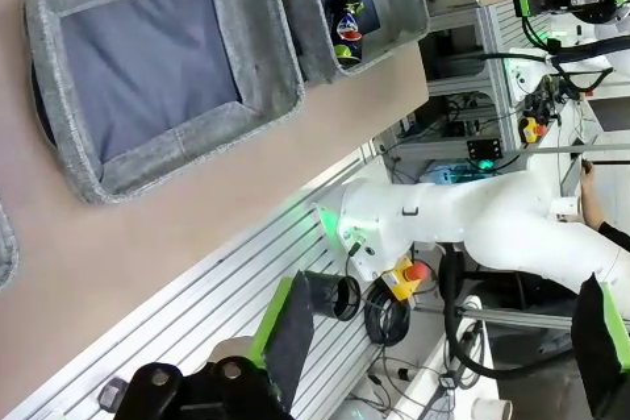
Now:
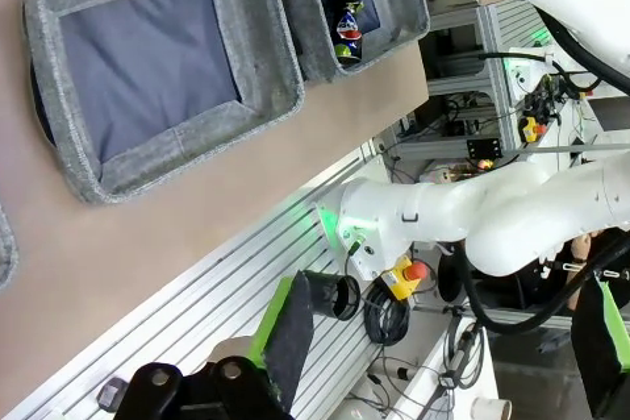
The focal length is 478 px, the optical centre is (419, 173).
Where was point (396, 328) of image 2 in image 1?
[397, 329]
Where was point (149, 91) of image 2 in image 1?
[149, 92]
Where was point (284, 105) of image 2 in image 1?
[285, 106]
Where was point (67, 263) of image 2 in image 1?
[68, 264]
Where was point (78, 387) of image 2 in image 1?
[79, 388]
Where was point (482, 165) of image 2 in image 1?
[482, 165]
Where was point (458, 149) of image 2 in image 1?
[458, 150]
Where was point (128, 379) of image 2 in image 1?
[128, 380]
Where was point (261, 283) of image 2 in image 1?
[261, 284]
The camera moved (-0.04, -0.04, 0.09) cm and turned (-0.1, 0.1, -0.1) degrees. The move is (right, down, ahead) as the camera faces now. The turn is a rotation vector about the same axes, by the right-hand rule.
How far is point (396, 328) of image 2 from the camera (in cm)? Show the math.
In image 1: (397, 329)
Lens distortion: small
Corrected for the turn = (397, 329) rotated by (0.1, -0.1, 0.1) degrees = (396, 328)
Parallax in x = 396 − 396 = 0 px, too small to triangulate
Depth by eye ≈ 109.2 cm
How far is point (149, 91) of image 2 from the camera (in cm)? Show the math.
In image 1: (149, 92)
Lens distortion: too large to triangulate
Depth by eye ≈ 45.5 cm
